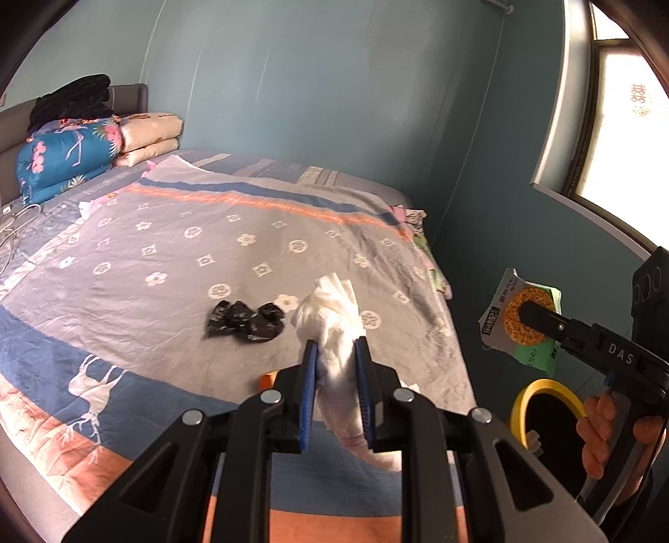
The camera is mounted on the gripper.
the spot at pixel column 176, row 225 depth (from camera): 0.59 meters
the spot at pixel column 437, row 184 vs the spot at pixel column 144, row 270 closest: the spot at pixel column 144, row 270
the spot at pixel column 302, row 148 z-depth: 1.55 meters
